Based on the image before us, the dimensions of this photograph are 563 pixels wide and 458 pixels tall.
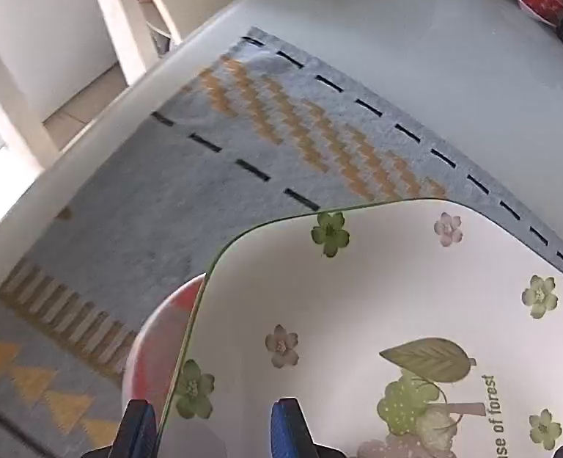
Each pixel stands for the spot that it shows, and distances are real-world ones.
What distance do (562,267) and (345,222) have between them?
321mm

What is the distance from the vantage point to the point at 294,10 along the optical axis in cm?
43.0

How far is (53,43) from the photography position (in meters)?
0.953

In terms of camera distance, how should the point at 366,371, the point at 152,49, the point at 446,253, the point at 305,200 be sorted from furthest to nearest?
the point at 152,49 → the point at 305,200 → the point at 446,253 → the point at 366,371

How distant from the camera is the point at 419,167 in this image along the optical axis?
0.367m

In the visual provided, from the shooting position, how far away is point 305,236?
0.540 ft

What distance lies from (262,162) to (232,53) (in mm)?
118

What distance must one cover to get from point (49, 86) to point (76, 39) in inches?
5.86

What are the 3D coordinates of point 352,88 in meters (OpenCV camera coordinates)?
(0.065, -0.126, 0.387)

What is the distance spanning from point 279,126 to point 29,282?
213mm

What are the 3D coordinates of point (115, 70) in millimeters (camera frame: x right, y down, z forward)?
(-499, -514, 1288)

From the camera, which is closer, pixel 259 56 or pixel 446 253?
pixel 446 253

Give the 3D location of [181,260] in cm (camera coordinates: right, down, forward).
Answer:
(-6.1, 1.9, 27.1)

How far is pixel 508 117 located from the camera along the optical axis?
456 millimetres

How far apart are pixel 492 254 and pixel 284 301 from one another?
0.093 metres

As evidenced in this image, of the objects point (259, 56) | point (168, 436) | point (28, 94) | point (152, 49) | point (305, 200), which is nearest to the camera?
point (168, 436)

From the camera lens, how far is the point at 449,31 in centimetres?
51.0

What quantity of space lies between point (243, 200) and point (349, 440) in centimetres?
19.3

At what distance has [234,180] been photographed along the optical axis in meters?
0.309

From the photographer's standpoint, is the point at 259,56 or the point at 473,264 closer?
the point at 473,264

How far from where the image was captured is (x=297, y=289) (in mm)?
157

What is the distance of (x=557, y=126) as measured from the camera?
495 millimetres

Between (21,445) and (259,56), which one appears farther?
(259,56)
